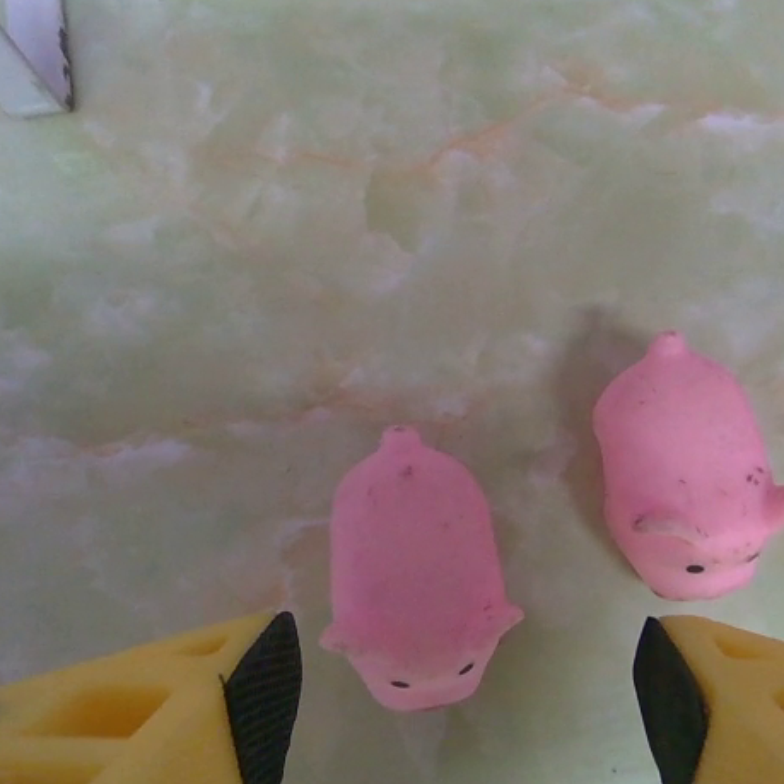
1. Which direction, left or right, do you sweep the white shelf leg at (21, 65) to get it farther from the gripper, as the camera sees it?
left
2. If a robot misplaced the small pink plastic pig at (422, 610) onto the white shelf leg at (21, 65)'s location, which direction in the image fixes it, right or left?
right
